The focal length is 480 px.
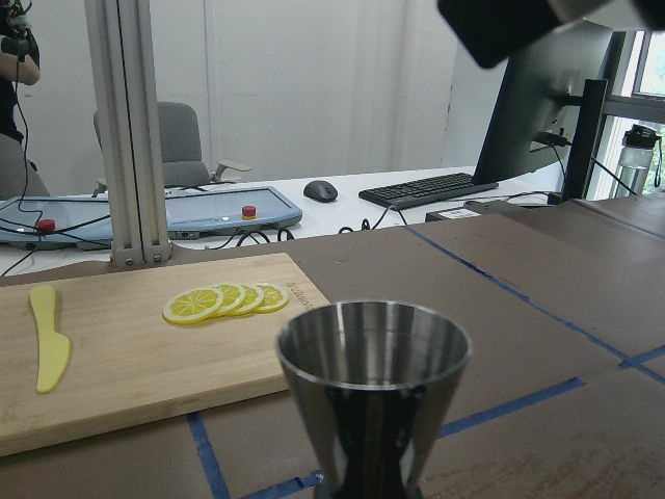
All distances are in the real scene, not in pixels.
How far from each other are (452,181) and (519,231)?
0.650 m

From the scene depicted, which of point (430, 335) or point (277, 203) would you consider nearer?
point (430, 335)

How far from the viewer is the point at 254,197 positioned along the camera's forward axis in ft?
3.740

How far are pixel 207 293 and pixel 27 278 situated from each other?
0.228m

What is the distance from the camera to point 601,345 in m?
0.487

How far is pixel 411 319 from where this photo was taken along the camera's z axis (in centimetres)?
14.2

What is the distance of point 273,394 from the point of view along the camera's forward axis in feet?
1.291

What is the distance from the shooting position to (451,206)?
1.247 m

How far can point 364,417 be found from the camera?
106mm

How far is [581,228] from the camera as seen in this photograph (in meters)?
0.830

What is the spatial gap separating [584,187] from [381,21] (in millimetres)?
1823

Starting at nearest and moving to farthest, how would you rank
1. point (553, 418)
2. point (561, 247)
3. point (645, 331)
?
point (553, 418) → point (645, 331) → point (561, 247)

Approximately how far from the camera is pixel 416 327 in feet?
0.465

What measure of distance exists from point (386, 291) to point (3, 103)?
4.440 ft

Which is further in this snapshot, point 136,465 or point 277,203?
point 277,203

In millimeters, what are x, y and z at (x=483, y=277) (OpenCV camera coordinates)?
(195, 32, 626)

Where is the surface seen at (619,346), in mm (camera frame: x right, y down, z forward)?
(290, 95, 487)

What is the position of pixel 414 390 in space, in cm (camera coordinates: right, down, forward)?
(1.7, 2.9, 10.3)

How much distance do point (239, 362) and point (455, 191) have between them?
3.410ft

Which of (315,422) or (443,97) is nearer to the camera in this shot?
(315,422)

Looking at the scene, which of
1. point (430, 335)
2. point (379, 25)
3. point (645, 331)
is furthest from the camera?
point (379, 25)

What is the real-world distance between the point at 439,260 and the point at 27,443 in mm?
507

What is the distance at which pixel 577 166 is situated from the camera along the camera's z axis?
3.482 ft
